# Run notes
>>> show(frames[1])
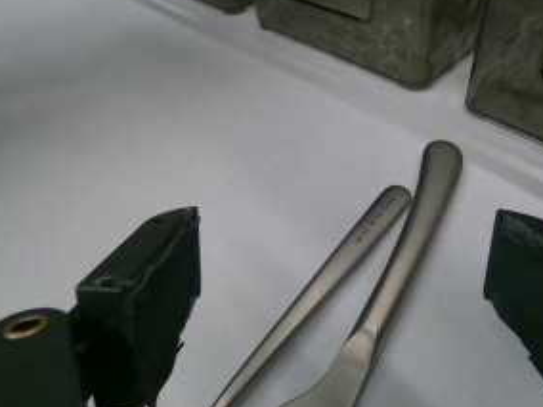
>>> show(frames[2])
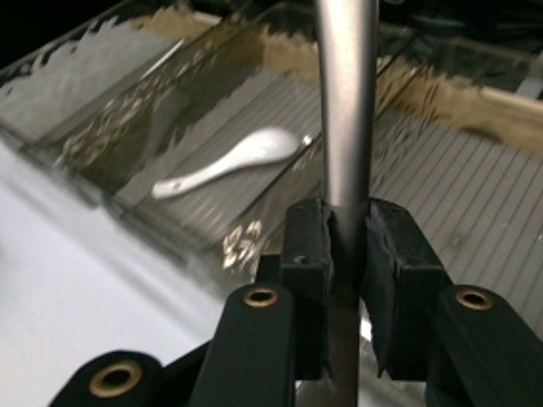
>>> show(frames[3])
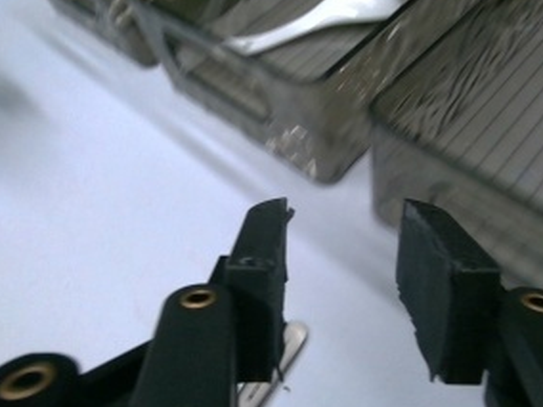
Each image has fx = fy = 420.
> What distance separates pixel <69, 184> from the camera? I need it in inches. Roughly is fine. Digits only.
11
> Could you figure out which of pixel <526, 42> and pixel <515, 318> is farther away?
pixel <526, 42>
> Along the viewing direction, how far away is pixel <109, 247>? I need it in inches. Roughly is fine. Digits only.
10
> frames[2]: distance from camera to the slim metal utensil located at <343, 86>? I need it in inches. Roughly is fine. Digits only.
3
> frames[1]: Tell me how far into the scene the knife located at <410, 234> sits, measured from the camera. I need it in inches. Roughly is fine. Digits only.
6
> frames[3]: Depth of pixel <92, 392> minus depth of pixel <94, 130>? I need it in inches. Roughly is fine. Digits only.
-9
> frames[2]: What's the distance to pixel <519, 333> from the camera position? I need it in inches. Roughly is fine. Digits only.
2
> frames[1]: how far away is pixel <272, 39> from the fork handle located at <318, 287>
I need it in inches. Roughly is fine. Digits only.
8
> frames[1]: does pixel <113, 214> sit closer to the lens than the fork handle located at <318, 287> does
No.
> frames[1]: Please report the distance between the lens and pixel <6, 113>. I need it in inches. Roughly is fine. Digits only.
12
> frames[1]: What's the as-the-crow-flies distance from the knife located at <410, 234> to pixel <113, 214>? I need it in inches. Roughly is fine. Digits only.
6
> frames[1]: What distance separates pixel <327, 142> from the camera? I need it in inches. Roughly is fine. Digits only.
8
